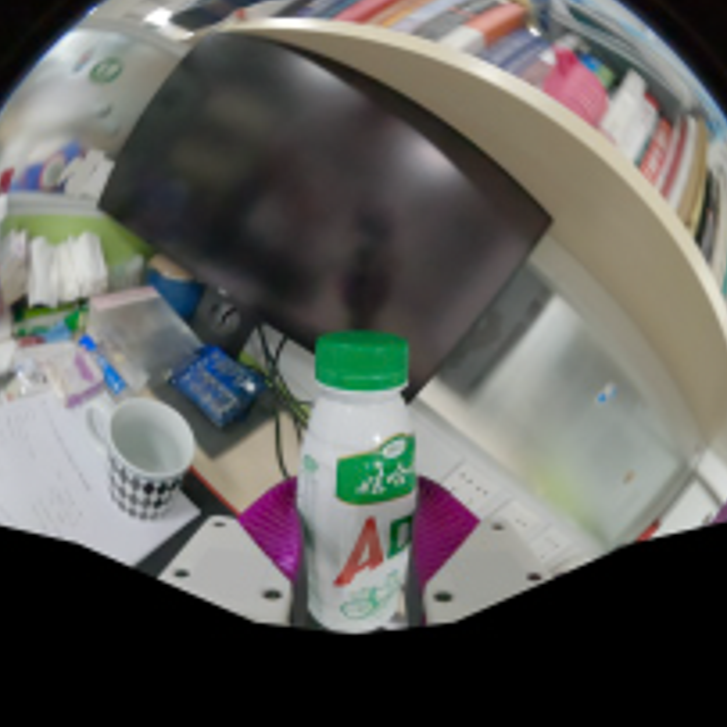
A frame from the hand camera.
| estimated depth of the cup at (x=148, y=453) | 24 cm |
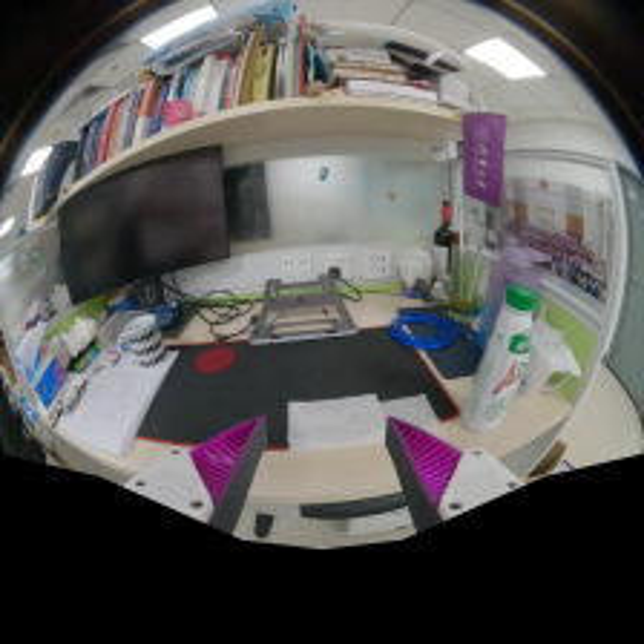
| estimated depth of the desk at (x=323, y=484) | 25 cm |
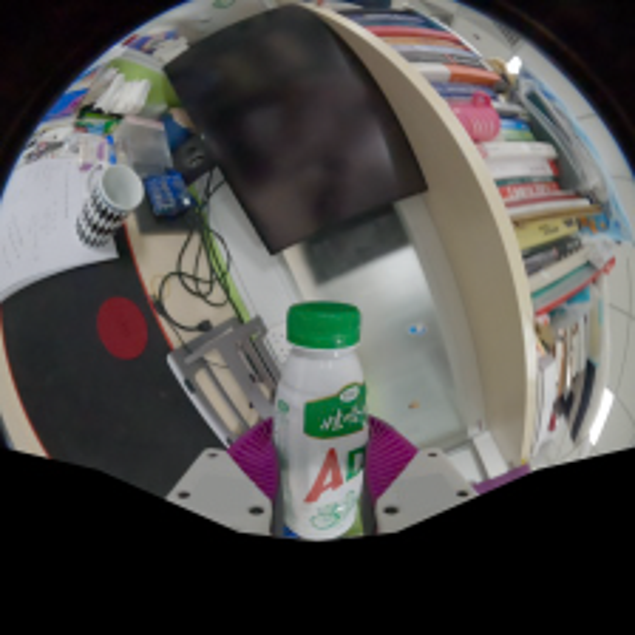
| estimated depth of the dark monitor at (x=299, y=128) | 32 cm |
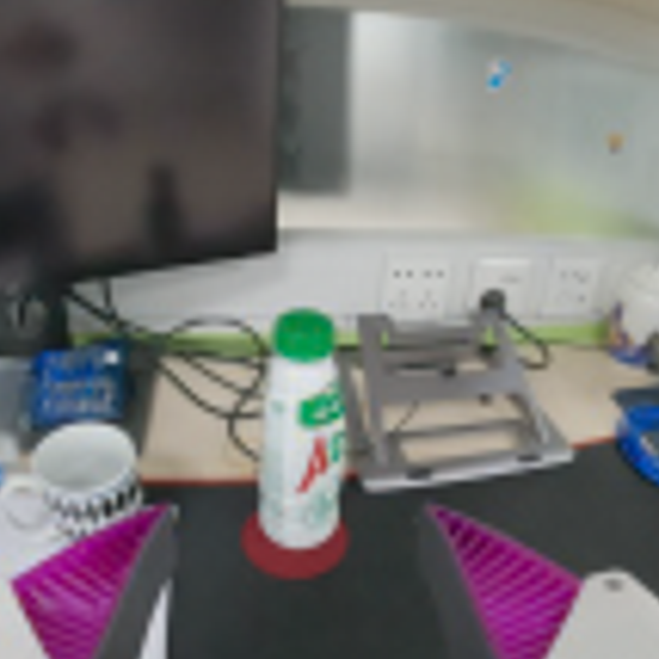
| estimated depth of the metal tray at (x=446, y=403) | 60 cm |
